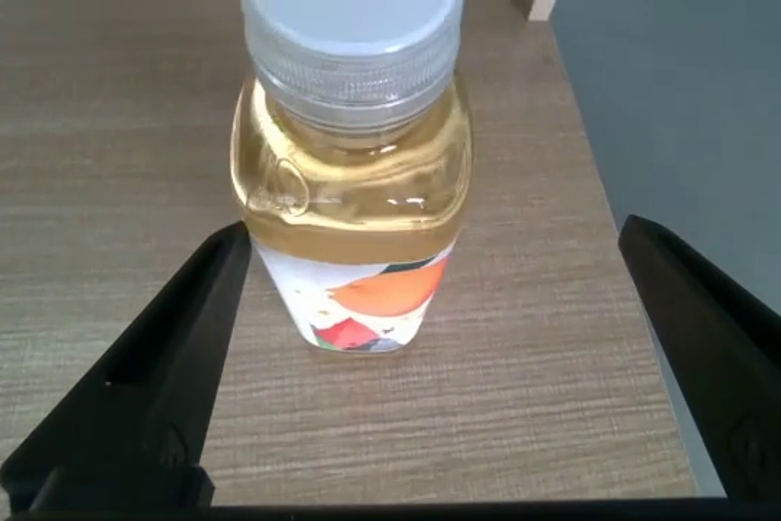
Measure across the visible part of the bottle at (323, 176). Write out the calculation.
Real size: about 6.0 cm
Edges: (230, 176), (469, 176)
Size in pixels = 469 - 230 = 239 px
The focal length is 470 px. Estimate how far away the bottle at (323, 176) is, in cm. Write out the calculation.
Depth = focal length * real size / size in pixels = 470 * 6.0 / 239 = 11.8 cm
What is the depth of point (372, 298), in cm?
14.6
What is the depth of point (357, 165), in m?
0.102
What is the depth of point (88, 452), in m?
0.063
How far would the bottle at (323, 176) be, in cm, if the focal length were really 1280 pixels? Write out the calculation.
Depth = focal length * real size / size in pixels = 1280 * 6.0 / 239 = 32.1 cm
